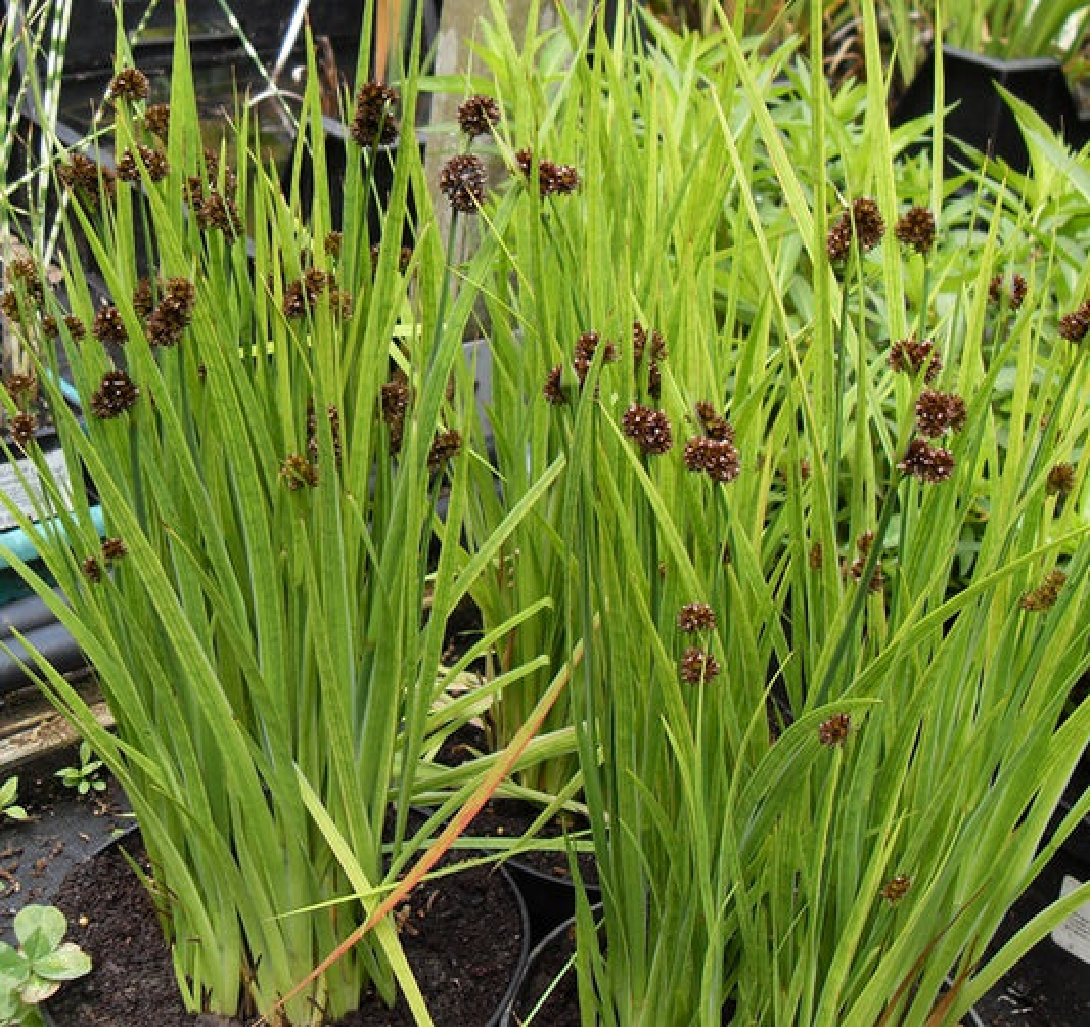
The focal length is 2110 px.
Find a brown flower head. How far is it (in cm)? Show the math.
Location: (395, 408)
Endpoints: (395, 453), (397, 373)
Size in the image = sqrt((397 - 395)^2 + (453 - 373)^2) = 80 px
Actual size: about 2.4 cm
Distance from the camera = focal length * actual size / size in the image = 2110 * 2.4 / 80 = 63.3 cm
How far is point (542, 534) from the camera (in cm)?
75.2
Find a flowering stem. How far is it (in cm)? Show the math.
Location: (859, 594)
Endpoints: (821, 704), (900, 473)
Size in the image = sqrt((900 - 821)^2 + (704 - 473)^2) = 244 px
Actual size: about 6.8 cm
Distance from the camera = focal length * actual size / size in the image = 2110 * 6.8 / 244 = 58.8 cm
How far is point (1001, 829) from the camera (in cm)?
59.7
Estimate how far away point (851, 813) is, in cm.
58.8
